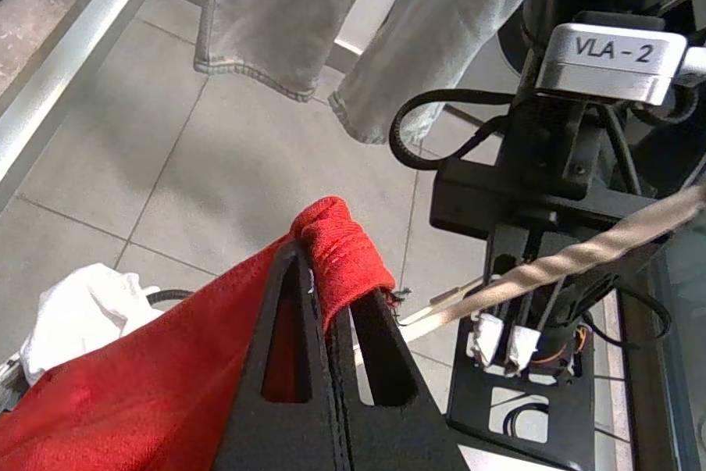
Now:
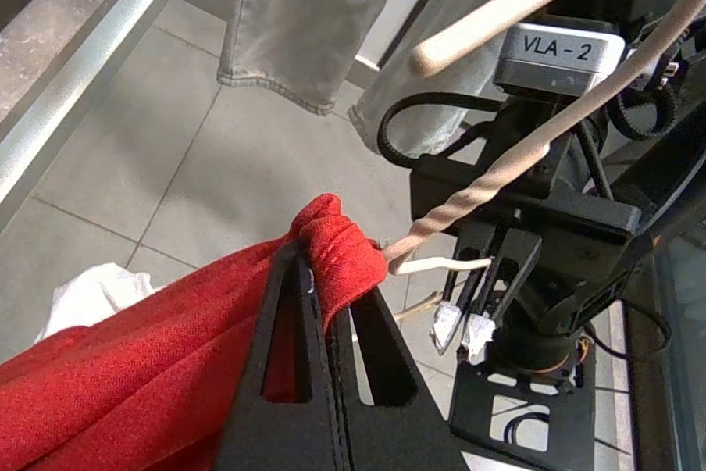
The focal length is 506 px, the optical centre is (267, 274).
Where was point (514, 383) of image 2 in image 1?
[512, 374]
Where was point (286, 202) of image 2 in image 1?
[277, 195]
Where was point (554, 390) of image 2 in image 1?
[553, 380]
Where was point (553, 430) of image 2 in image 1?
[552, 421]
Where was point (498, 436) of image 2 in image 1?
[497, 428]
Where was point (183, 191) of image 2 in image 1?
[171, 187]
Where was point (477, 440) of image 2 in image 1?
[476, 433]
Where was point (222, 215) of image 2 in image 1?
[212, 209]
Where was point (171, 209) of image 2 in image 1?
[159, 205]
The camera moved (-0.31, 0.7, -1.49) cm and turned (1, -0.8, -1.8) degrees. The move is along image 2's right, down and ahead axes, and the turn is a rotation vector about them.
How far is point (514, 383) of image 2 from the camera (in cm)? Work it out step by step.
Match in image 1: (512, 374)
Lens distortion: small
Corrected for the turn = (512, 374) rotated by (-1, 0.8, 1.8) degrees = (518, 392)
Shift in y = 392 − 383 = 9 px, too small to triangulate
Estimated depth ≈ 60.9 cm
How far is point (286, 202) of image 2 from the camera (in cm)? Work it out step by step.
Match in image 1: (277, 195)
Lens distortion: small
Corrected for the turn = (277, 195) rotated by (-1, 0.8, 1.8) degrees = (286, 204)
Shift in y = 204 − 202 = 2 px, too small to triangulate
Estimated depth ≈ 137.9 cm
